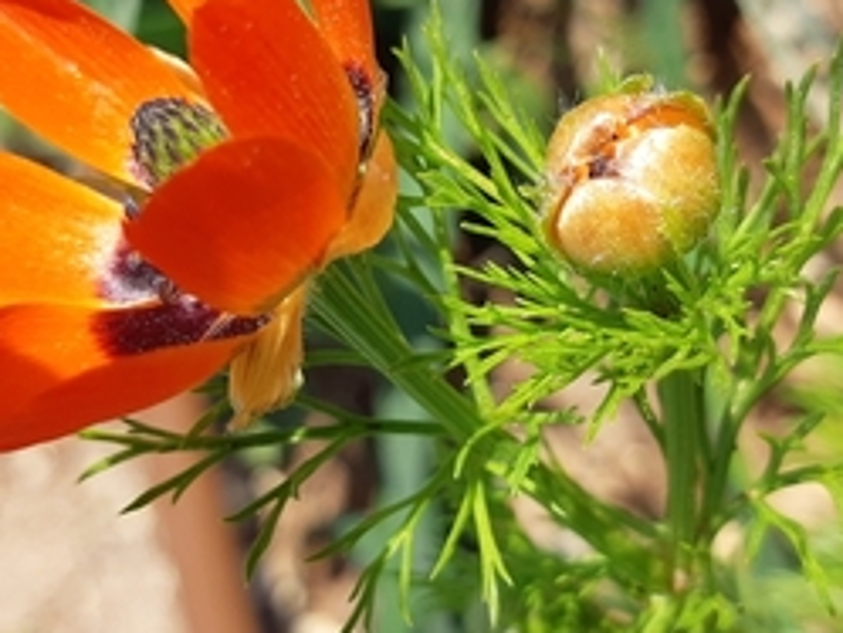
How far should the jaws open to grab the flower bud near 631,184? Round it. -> around 1 centimetre
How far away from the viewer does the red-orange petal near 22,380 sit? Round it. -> around 14 centimetres
